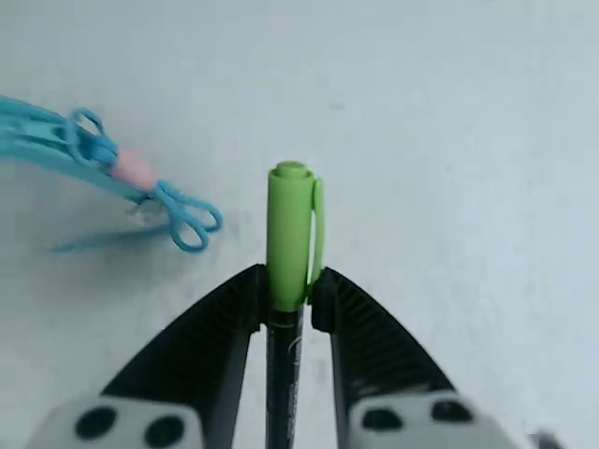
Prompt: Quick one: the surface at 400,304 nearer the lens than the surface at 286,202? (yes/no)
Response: No.

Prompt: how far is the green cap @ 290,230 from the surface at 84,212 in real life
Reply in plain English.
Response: It comes to 284 mm.

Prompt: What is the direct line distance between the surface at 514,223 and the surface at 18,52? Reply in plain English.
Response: Somewhere around 459 mm.

